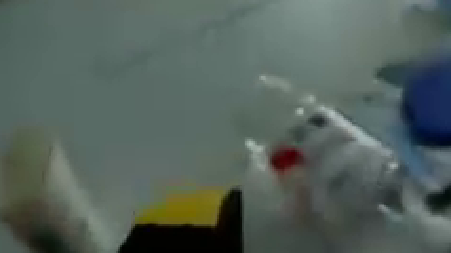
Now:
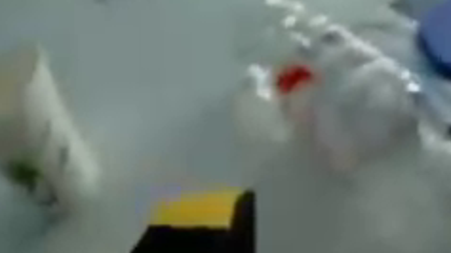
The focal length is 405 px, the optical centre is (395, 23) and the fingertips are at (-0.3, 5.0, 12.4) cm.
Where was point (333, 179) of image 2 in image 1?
[324, 252]
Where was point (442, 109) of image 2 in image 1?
[423, 179]
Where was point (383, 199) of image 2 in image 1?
out of view
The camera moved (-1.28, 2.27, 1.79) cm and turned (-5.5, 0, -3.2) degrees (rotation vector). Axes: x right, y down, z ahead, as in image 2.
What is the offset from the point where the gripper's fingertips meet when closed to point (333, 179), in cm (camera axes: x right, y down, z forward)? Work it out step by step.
Match in image 1: (324, 252)
Lens distortion: too large to triangulate
Estimated depth ≈ 19.6 cm
Right of the camera ≈ -3.2 cm
Down from the camera ≈ 8.0 cm
From the fingertips = (right, down, depth) − fingertips = (-3.2, 8.0, 19.6) − (-0.3, 5.0, 12.4) = (-2.9, 3.0, 7.2) cm
If I closed now, would that point be between the fingertips? no
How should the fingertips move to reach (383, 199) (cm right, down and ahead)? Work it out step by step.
Match in image 1: out of view, so can't triangulate
Estimated depth ≈ 18.6 cm
Right of the camera ≈ -0.6 cm
Down from the camera ≈ 8.7 cm
From the fingertips = (right, down, depth) − fingertips = (-0.6, 8.7, 18.6) − (-0.3, 5.0, 12.4) = (-0.3, 3.7, 6.2) cm
If I closed now, would that point be between the fingertips? no
